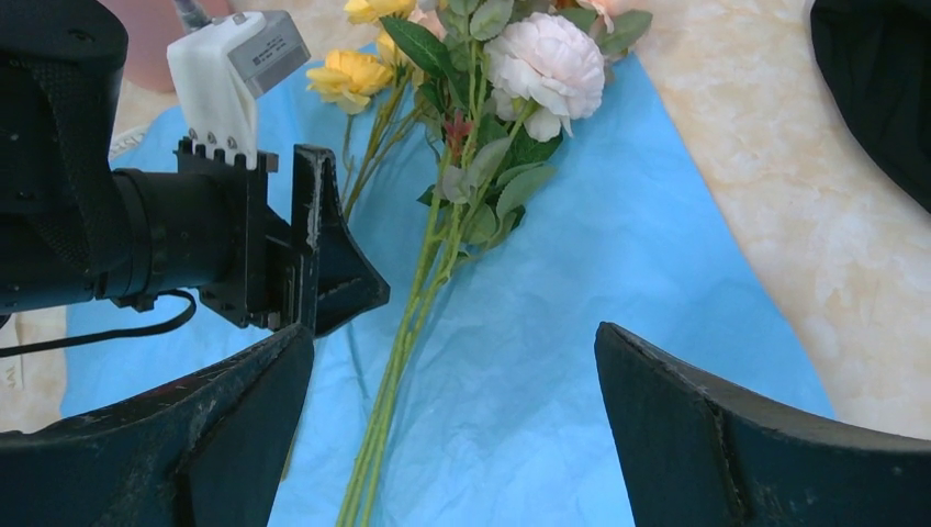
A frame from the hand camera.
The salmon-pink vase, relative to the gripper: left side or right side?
Left.
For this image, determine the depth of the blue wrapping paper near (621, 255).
32.0 centimeters.
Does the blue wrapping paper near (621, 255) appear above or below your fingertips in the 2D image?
Above.
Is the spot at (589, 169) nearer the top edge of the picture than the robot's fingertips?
Yes.
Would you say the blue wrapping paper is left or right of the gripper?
Right.
